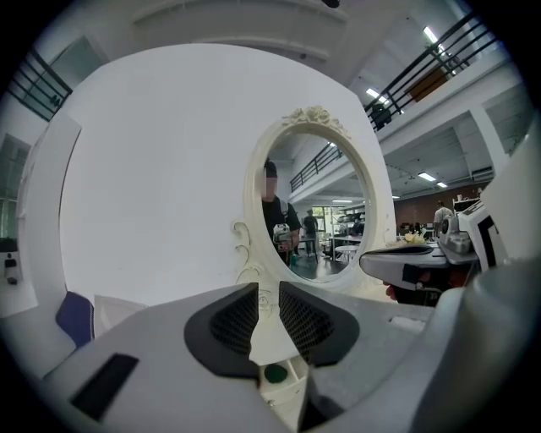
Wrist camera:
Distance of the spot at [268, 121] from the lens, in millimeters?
About 388 millimeters
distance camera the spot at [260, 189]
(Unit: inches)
About 13.9 inches
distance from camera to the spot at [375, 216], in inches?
About 17.0 inches
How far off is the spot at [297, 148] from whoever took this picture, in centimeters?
About 42.9 centimeters
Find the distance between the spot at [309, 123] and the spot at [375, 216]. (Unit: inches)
About 17.7 inches
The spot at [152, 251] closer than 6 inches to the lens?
No
